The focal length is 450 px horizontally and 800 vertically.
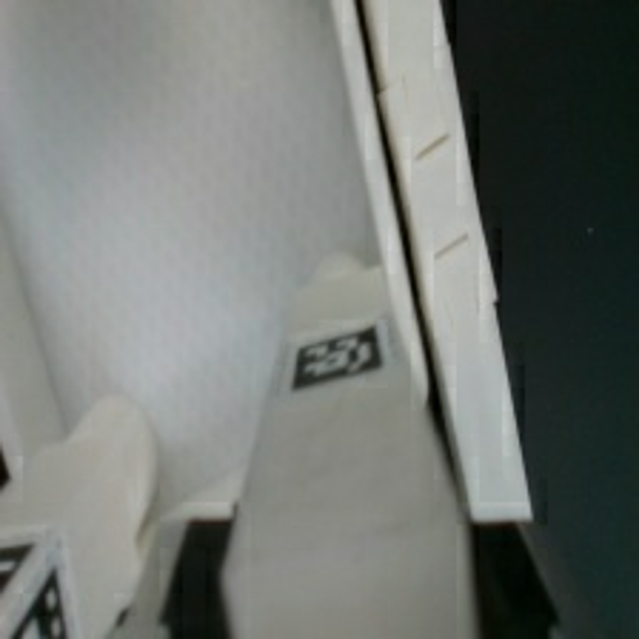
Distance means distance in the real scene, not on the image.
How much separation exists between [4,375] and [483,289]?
6.76 inches

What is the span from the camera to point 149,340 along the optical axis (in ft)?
0.602

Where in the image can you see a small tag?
(338, 358)

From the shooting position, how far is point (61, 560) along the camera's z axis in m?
0.128

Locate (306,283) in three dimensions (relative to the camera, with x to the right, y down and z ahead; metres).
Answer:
(-0.007, -0.007, 0.178)

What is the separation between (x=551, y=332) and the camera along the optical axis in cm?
18.1

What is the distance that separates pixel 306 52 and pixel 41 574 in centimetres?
12.5

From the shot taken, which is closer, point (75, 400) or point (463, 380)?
point (463, 380)

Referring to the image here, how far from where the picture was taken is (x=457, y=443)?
0.159m

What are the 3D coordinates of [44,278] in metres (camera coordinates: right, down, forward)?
(-0.112, -0.008, 0.181)

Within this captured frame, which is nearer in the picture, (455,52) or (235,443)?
(455,52)

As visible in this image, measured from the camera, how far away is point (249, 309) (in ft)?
0.591

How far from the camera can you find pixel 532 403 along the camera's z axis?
18.5cm

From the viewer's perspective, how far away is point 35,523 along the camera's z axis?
0.127m

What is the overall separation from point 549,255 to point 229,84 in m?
0.129

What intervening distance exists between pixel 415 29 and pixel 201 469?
0.419 feet

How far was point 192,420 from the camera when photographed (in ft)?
0.614
